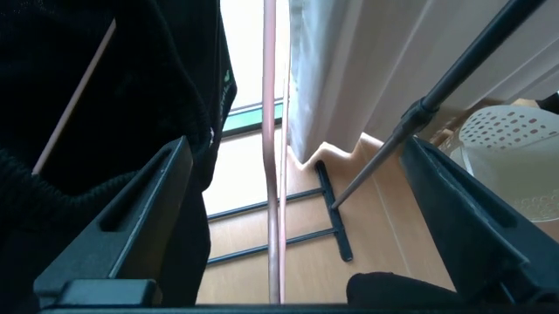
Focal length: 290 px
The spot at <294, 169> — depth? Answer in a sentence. Along the camera's viewing axis, the spot at <294, 169> is 1161 mm out.
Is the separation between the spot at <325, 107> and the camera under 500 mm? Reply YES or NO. NO
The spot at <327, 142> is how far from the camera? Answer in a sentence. From where the picture was taken, the spot at <327, 142> is about 1134 mm away.
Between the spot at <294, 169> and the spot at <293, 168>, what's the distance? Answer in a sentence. Taking depth into account, the spot at <294, 169> and the spot at <293, 168> are 5 mm apart.
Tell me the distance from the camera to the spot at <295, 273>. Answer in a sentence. The camera depth at the spot at <295, 273> is 1011 mm.
